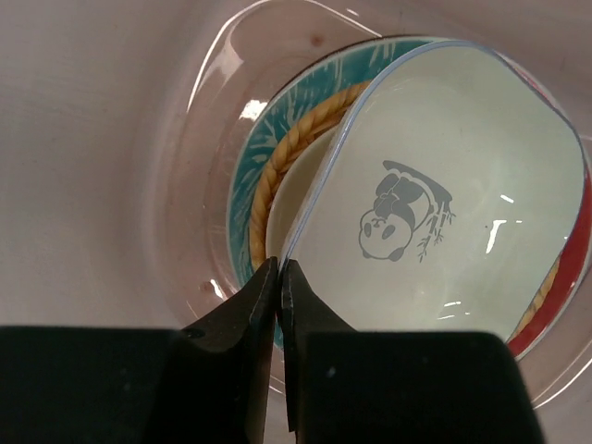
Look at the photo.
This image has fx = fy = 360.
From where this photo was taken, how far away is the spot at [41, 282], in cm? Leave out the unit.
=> 26.3
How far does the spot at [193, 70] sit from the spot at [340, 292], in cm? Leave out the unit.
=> 17.4
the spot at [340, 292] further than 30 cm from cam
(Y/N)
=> N.
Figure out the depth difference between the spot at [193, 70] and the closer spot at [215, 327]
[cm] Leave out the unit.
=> 15.9
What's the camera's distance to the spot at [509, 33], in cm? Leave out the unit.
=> 23.1
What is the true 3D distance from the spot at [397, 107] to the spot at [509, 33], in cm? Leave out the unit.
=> 13.1
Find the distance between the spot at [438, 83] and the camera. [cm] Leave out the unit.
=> 16.7
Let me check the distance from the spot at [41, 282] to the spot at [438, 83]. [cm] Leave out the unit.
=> 29.2
